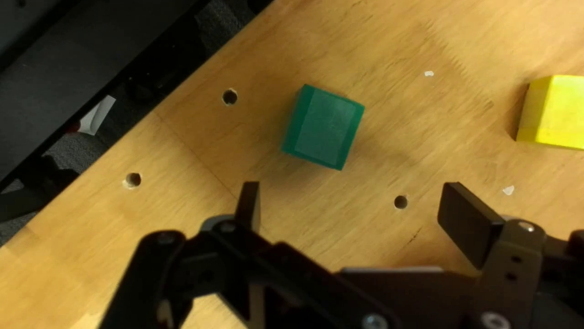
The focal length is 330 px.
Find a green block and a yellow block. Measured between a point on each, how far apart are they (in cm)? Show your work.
Green block: at (324, 128), depth ≈ 19.1 cm
Yellow block: at (556, 112), depth ≈ 19.8 cm
Gap in the image plane ≈ 13.8 cm
Depth gap = 19.8 - 19.1 = 0.7 cm
Distance = √(gap in the image plane² + depth gap²) = √(13.8² + 0.7²) = 13.8 cm
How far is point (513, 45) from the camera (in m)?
0.22
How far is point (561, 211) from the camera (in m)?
0.24
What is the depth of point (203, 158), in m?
0.22
